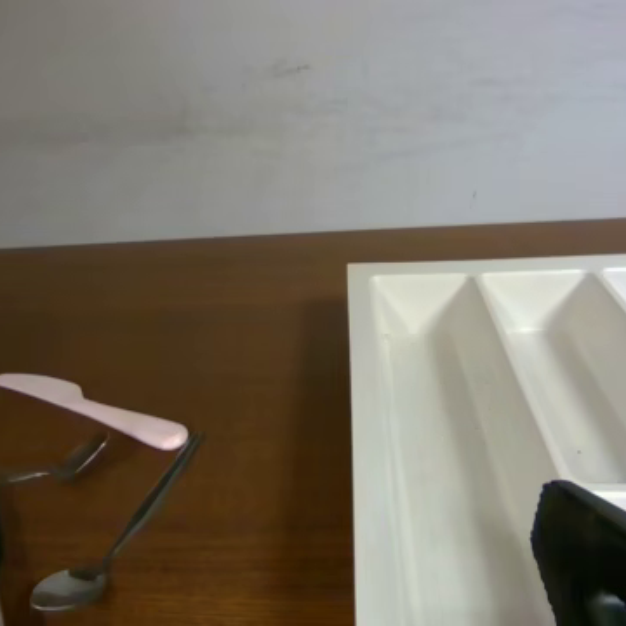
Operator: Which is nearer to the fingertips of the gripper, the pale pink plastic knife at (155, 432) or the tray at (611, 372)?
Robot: Comparing distances from the fingertips to the pale pink plastic knife at (155, 432) and to the tray at (611, 372), the shorter one belongs to the pale pink plastic knife.
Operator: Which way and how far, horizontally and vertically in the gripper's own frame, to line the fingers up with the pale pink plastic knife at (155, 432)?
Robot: Aligning the claw with the pale pink plastic knife at (155, 432) in gripper coordinates takes 7.4 cm to the left and 15.4 cm down.
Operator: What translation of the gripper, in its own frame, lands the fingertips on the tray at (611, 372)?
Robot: Measured from the fingertips in the gripper's own frame, the tray at (611, 372) lies 21.5 cm to the right, 11.7 cm down and 23.2 cm forward.
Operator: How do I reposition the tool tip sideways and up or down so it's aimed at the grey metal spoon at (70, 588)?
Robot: The planar move that aligns the end effector with the grey metal spoon at (70, 588) is 9.5 cm to the left and 16.3 cm down.
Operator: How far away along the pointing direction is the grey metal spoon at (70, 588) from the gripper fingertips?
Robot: Along the gripper's pointing direction, the grey metal spoon at (70, 588) lies ahead of the fingertips by 11.2 cm.
